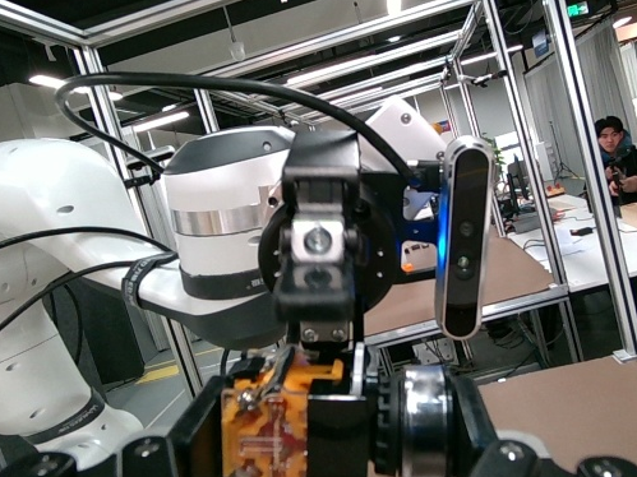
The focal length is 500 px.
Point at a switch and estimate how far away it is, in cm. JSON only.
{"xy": [280, 429], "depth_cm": 13.0}
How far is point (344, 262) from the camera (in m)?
0.150
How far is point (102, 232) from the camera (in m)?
0.457
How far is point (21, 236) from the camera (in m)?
0.456
